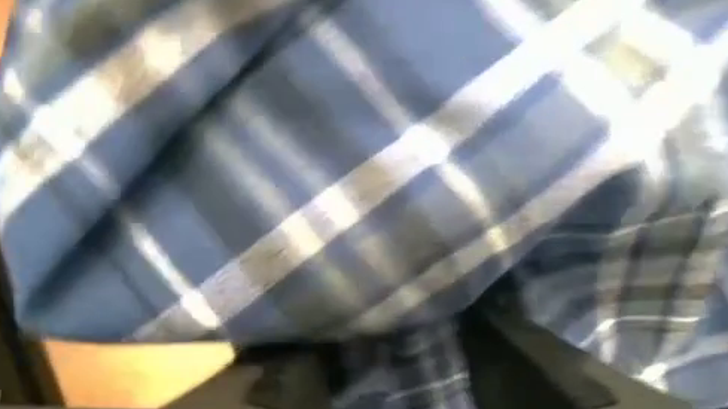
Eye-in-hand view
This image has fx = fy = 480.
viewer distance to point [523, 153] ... 0.075 metres.
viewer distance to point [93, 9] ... 0.067 metres.
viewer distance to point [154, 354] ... 0.151 metres.
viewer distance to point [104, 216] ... 0.072 metres.
